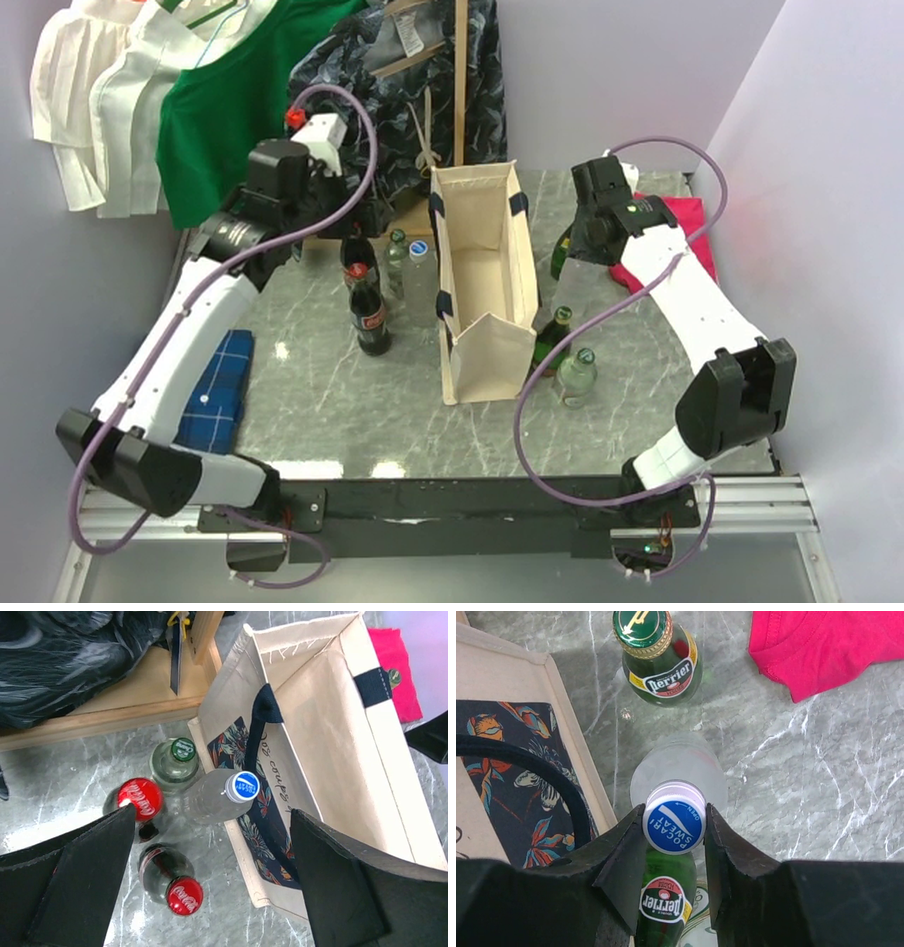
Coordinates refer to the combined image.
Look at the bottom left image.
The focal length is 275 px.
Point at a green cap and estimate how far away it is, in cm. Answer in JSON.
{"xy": [183, 749], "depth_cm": 29.7}
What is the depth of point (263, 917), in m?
0.467
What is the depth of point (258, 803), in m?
0.369
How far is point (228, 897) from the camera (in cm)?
45.4
